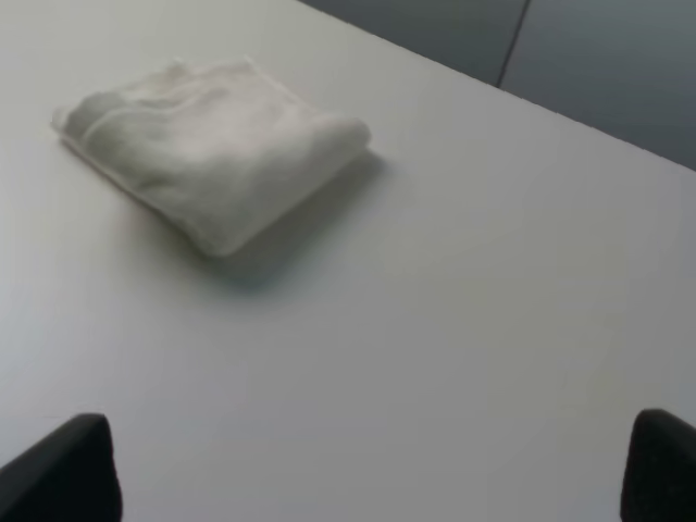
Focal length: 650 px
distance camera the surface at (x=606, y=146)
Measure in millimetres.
It's 631 mm away.
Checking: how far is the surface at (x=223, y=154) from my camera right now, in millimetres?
483 mm, roughly.
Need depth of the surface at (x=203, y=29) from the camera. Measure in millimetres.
Somewhere near 685 mm.
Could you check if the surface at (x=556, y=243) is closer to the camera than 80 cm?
yes
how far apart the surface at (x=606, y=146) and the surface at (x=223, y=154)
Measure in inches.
My estimate is 14.6 in.
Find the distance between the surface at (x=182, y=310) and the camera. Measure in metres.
That's 0.446 m.
